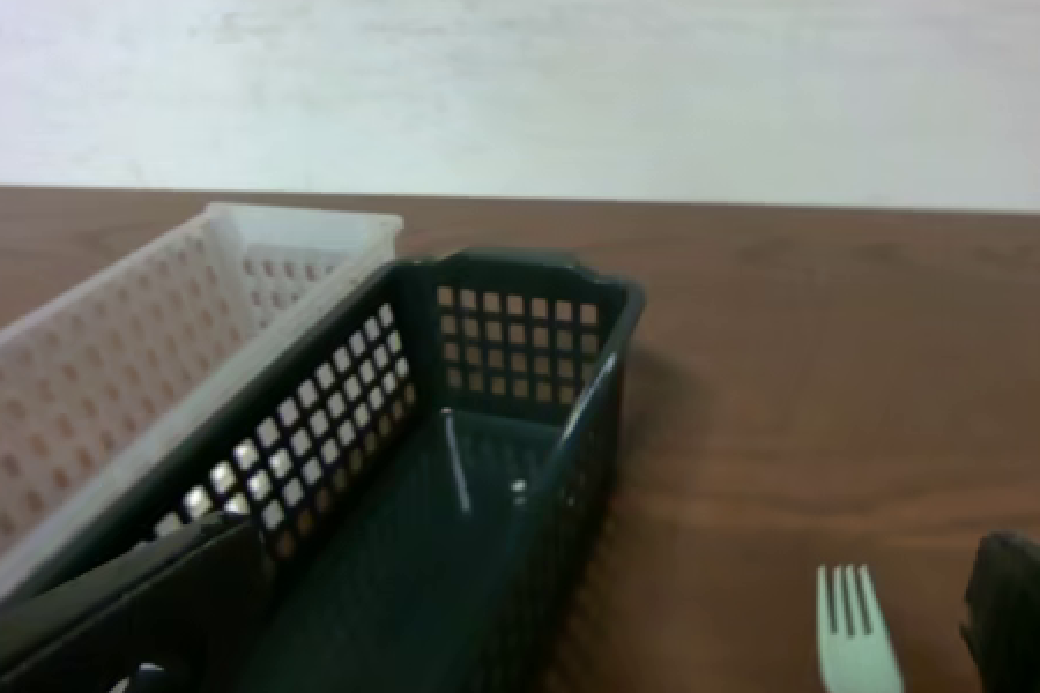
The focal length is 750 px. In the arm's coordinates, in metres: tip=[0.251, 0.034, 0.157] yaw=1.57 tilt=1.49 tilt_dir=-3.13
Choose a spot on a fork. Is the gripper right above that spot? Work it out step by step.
Fork: pixel (860, 668)
Going straight down, the gripper lands: below the picture
Error right in the picture: about 0.072 m
Error up in the picture: about 0.101 m
Picture right, in the arm's axes = (cos(yaw), sin(yaw)) = (cos(1.57), sin(1.57)) = (0.001, 1.000)
Picture up, in the arm's axes = (-sin(yaw), cos(yaw)) = (-1.000, 0.001)
Move = error right * picture right + error up * picture up = 0.072 * (0.001, 1.000) + 0.101 * (-1.000, 0.001) = (-0.101, 0.072) m
Goal = tip + move = (0.251, 0.034) + (-0.101, 0.072) = (0.150, 0.106) m
Length of the move = sqrt((-0.101)^2 + 0.072^2) = 0.124 m
Lined up (within 0.02 m)? 0.124 >= 0.02, so no
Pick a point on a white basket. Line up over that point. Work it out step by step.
White basket: pixel (40, 423)
Going straight down, the gripper lands: below the picture
Error right in the picture: about -0.255 m
Error up in the picture: about 0.185 m
Picture right, in the arm's axes = (cos(yaw), sin(yaw)) = (cos(1.57), sin(1.57)) = (0.001, 1.000)
Picture up, in the arm's axes = (-sin(yaw), cos(yaw)) = (-1.000, 0.001)
Move = error right * picture right + error up * picture up = -0.255 * (0.001, 1.000) + 0.185 * (-1.000, 0.001) = (-0.185, -0.255) m
Goal = tip + move = (0.251, 0.034) + (-0.185, -0.255) = (0.066, -0.221) m
Length of the move = sqrt((-0.185)^2 + (-0.255)^2) = 0.315 m
Lined up to begin with (within 0.02 m)? 0.315 >= 0.02, so no
